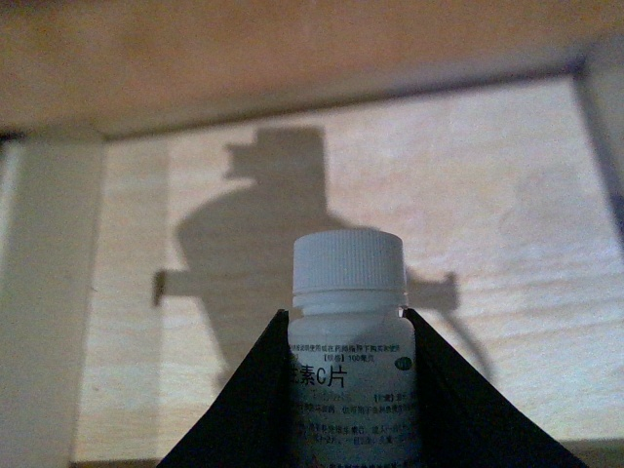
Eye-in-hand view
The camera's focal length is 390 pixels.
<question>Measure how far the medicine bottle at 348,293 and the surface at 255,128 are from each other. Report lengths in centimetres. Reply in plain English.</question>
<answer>The segment joining the medicine bottle at 348,293 and the surface at 255,128 has a length of 20.0 centimetres.</answer>
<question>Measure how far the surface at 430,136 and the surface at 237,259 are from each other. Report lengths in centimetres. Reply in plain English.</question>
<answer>The segment joining the surface at 430,136 and the surface at 237,259 has a length of 13.7 centimetres.</answer>
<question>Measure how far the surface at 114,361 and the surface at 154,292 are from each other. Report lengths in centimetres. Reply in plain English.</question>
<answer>The segment joining the surface at 114,361 and the surface at 154,292 has a length of 4.5 centimetres.</answer>
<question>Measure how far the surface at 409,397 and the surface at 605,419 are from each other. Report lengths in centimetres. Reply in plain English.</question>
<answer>The segment joining the surface at 409,397 and the surface at 605,419 has a length of 15.9 centimetres.</answer>
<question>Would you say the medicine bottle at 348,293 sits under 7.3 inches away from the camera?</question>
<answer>Yes.</answer>
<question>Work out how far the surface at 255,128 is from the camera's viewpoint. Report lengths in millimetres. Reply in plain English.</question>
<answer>The surface at 255,128 lies at roughly 256 millimetres from the camera.</answer>
